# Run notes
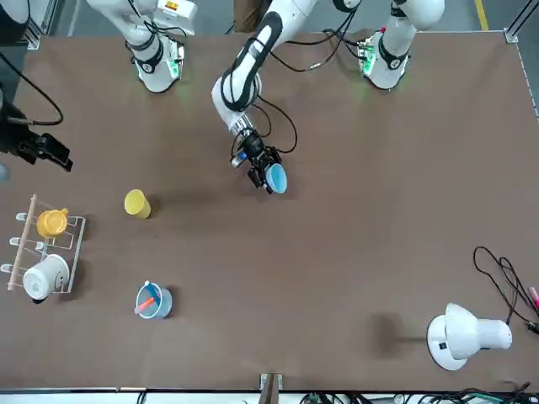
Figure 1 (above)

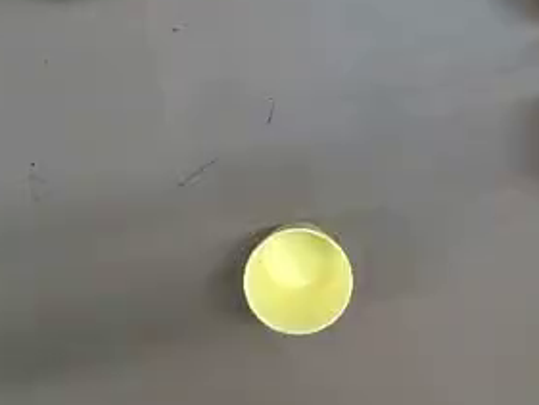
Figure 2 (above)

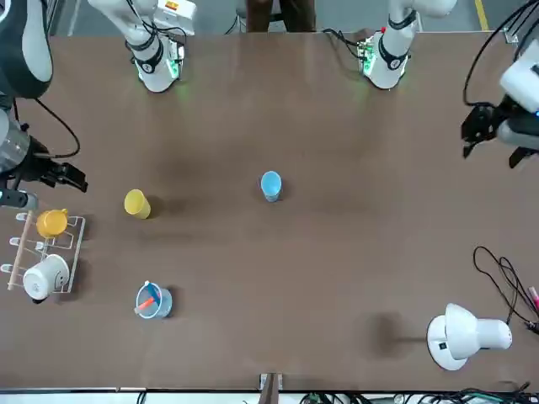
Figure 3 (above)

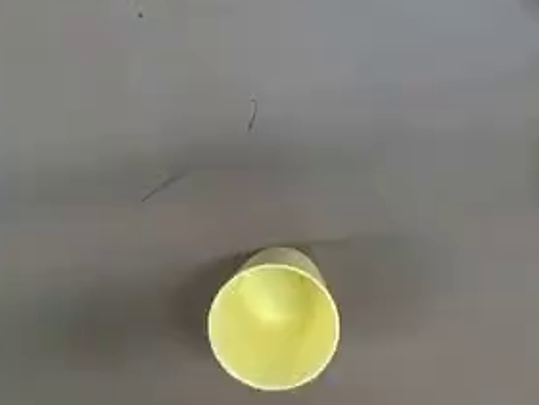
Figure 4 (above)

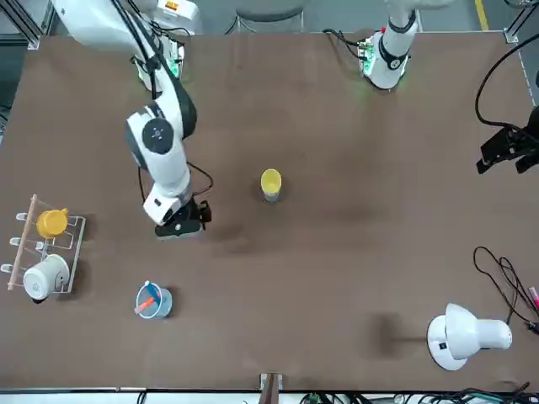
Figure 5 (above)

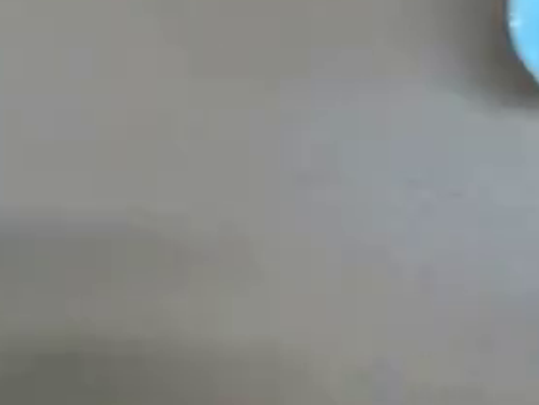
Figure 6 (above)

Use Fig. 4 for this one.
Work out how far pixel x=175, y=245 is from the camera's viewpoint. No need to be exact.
0.51m
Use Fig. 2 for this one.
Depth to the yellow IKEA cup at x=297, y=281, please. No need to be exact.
0.57m
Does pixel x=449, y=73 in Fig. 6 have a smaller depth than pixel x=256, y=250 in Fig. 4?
yep
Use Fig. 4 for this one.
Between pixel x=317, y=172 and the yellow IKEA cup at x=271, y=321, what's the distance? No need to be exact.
0.10m
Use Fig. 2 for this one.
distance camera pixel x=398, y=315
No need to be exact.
0.60m
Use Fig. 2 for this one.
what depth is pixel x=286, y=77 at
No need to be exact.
0.58m
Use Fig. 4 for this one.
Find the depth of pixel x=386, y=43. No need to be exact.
0.47m
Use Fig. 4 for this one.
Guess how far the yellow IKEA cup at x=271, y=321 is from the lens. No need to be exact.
0.48m
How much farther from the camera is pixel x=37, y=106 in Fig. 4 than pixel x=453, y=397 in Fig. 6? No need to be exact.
0.16m
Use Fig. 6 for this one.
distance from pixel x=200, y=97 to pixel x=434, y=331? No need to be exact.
0.15m
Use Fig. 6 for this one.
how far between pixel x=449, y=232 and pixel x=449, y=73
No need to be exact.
0.07m
